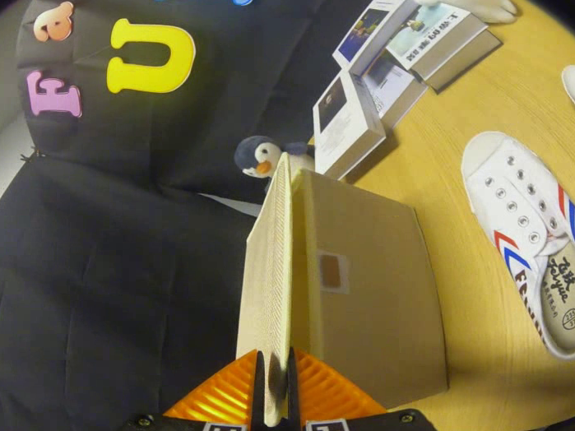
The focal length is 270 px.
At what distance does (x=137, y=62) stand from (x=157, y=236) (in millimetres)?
739

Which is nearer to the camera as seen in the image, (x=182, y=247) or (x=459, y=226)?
(x=459, y=226)

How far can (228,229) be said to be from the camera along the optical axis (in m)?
1.10

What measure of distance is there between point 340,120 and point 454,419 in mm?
547

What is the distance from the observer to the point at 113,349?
2.173 ft

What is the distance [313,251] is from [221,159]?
87.8 centimetres

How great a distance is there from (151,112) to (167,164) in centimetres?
28.9

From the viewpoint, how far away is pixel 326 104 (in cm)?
56.0

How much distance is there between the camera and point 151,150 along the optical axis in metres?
0.95

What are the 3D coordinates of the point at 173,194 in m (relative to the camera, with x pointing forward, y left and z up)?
(1.078, 0.483, 0.112)

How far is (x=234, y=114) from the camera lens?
826 mm

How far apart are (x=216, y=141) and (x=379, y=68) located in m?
0.66

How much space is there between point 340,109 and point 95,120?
911 mm

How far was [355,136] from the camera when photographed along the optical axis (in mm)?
398

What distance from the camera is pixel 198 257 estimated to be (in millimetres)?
992

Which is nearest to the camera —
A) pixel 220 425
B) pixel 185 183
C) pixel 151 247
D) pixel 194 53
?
pixel 220 425

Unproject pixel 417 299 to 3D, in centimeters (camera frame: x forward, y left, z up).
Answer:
(23.9, -13.3, -9.4)

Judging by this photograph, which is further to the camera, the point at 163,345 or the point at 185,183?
the point at 185,183

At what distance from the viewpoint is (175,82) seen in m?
0.71

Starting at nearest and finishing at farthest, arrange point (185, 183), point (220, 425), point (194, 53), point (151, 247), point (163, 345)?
point (220, 425) → point (194, 53) → point (163, 345) → point (151, 247) → point (185, 183)

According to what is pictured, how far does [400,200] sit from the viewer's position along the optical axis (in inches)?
14.73

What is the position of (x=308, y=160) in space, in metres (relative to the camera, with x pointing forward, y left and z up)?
(0.579, -0.045, 0.138)

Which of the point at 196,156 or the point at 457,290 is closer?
the point at 457,290
